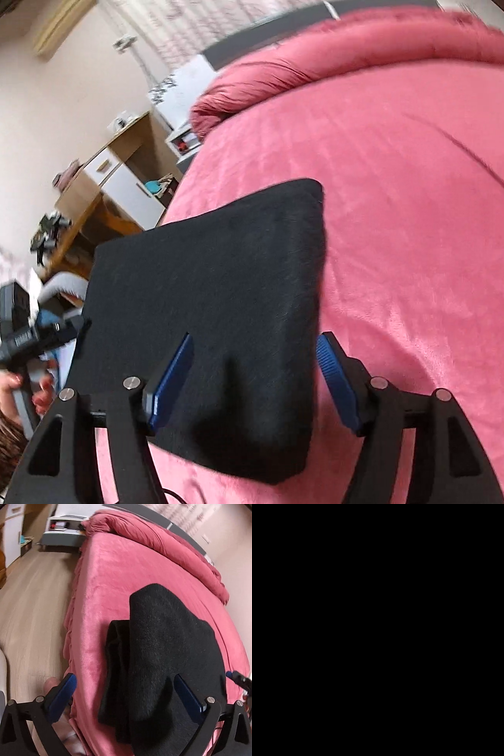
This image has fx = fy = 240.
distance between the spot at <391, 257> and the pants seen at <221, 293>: 13.9 centimetres.
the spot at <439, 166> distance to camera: 18.9 centimetres.
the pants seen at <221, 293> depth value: 18.8 centimetres.
